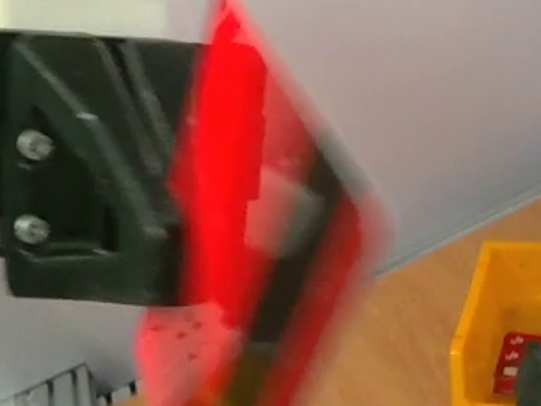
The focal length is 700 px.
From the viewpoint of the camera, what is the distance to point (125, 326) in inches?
32.65

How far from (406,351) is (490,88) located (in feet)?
1.11

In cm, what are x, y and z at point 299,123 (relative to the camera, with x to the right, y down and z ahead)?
(0.3, -1.0, 8.7)

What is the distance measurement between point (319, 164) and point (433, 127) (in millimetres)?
787

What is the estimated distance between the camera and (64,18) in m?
0.18

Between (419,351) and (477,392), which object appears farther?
(419,351)

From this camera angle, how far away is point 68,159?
6.41 inches

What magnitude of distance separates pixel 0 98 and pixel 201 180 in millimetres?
81

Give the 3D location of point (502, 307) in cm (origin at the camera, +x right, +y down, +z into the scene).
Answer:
(21.3, 9.4, 67.6)

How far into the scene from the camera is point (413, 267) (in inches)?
31.56

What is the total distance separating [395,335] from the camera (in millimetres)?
726

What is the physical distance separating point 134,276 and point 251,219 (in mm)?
37

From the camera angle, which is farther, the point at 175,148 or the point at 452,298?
the point at 452,298

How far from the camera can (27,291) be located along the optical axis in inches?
6.50

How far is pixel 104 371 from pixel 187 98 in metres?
0.74

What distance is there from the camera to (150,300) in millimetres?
123

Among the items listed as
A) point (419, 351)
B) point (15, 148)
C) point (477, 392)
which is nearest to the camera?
point (15, 148)

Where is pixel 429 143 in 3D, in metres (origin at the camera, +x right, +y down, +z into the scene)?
(0.188, -0.073, 0.850)

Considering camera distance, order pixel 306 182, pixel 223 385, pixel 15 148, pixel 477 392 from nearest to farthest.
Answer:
pixel 306 182
pixel 223 385
pixel 15 148
pixel 477 392

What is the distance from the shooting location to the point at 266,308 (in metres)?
0.10

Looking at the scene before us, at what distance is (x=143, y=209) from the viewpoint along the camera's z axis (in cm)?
12.0

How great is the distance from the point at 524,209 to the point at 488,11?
0.753 ft
